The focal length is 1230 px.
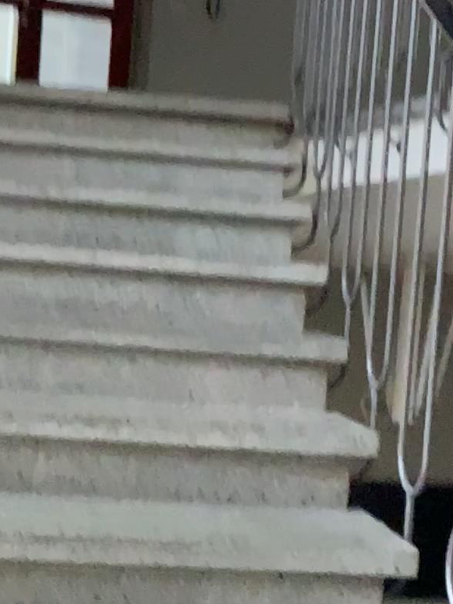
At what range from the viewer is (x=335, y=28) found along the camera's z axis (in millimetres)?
3608

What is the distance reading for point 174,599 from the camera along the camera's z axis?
2.04m

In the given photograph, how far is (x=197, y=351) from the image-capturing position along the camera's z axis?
265 centimetres

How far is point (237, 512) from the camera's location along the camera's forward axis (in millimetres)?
2207

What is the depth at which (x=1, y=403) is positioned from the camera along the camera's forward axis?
94.6 inches

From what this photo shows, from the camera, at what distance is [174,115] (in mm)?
3862

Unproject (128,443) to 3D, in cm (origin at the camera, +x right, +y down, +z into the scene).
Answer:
(-19, 27, 234)

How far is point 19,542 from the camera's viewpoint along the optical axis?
2.00 meters

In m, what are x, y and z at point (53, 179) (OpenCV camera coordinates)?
(-0.48, -0.34, 3.41)

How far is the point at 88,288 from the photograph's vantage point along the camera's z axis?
2.85 metres

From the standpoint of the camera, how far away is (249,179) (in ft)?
11.6
